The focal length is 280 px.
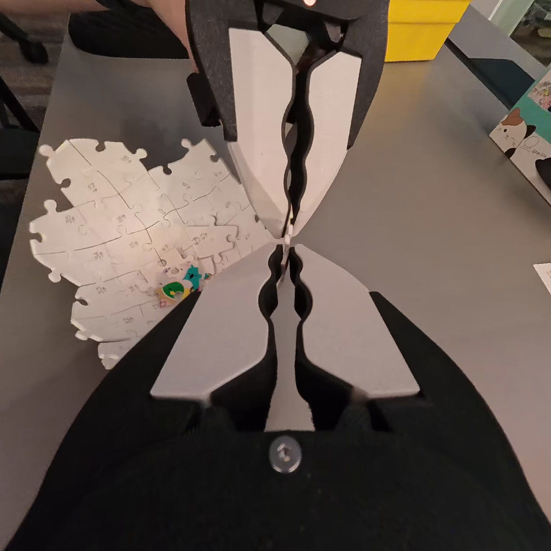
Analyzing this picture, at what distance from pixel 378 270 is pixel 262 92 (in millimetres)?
163

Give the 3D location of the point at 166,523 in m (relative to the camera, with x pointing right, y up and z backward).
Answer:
(-0.017, -0.038, -0.045)

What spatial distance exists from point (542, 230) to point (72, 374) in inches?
16.49

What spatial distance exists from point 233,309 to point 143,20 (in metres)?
0.433

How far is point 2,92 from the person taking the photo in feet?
2.190

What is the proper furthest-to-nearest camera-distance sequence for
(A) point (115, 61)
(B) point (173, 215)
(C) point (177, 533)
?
(A) point (115, 61) → (B) point (173, 215) → (C) point (177, 533)

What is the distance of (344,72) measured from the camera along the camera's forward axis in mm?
123

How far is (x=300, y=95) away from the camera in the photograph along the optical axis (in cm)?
12.6

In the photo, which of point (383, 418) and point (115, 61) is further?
point (115, 61)

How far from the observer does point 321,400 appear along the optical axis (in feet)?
0.240

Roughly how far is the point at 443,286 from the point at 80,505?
0.251 m

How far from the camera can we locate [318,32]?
119 millimetres

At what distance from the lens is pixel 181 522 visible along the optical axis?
1.78 inches

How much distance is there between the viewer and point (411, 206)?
0.264 metres

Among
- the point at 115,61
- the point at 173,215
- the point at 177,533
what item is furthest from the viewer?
the point at 115,61

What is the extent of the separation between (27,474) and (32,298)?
0.331 ft

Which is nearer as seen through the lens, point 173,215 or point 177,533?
point 177,533

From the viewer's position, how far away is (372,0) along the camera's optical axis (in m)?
0.111

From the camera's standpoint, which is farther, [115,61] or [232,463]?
[115,61]

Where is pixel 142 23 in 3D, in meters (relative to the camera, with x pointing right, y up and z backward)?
(-0.162, 0.309, -0.330)

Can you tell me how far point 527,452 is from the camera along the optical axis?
0.175 meters

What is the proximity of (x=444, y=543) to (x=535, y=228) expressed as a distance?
0.345 metres

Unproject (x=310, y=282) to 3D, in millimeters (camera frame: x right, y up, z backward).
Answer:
(13, -2, -100)
